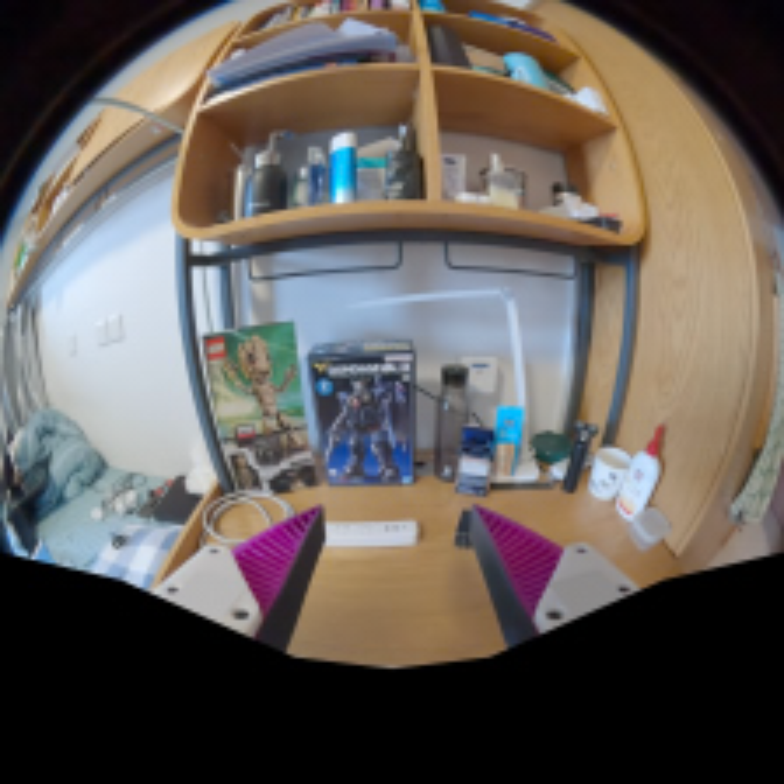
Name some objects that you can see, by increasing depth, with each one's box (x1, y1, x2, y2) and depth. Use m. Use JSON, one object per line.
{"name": "blue spray can", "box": [329, 133, 357, 203], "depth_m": 0.338}
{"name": "black pump bottle", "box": [242, 130, 287, 217], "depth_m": 0.367}
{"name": "white glue bottle", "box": [616, 427, 665, 522], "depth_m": 0.419}
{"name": "white power strip", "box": [326, 522, 420, 546], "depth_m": 0.492}
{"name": "white mug", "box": [588, 448, 630, 500], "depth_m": 0.497}
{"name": "white coiled cable", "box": [200, 490, 294, 546], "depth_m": 0.538}
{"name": "blue model kit box", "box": [308, 340, 416, 486], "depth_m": 0.566}
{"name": "dark water bottle", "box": [434, 364, 469, 483], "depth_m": 0.606}
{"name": "white desk lamp", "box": [350, 287, 539, 483], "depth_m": 0.632}

